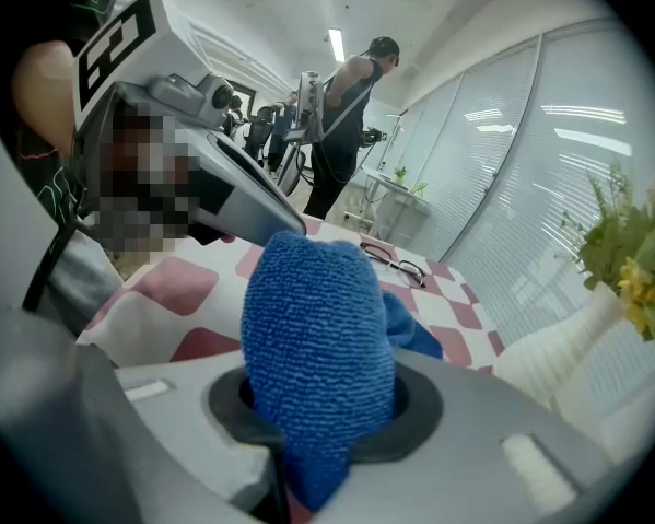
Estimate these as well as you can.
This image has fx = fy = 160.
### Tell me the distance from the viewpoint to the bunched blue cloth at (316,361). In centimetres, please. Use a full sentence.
The camera's distance to the bunched blue cloth at (316,361) comes out to 5.3 cm.

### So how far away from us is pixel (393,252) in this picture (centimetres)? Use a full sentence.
Pixel (393,252) sits 34.4 cm from the camera.

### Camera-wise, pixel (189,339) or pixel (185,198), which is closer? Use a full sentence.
Between pixel (189,339) and pixel (185,198), the one more in the foreground is pixel (185,198).

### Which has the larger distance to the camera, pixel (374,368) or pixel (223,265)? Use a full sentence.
Of the pair pixel (374,368) and pixel (223,265), the one farther out is pixel (223,265).

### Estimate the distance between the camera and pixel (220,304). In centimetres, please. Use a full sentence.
Looking through the camera, pixel (220,304) is about 14.0 cm away.

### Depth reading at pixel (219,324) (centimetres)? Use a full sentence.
From where the picture was taken, pixel (219,324) is about 12.6 cm away.

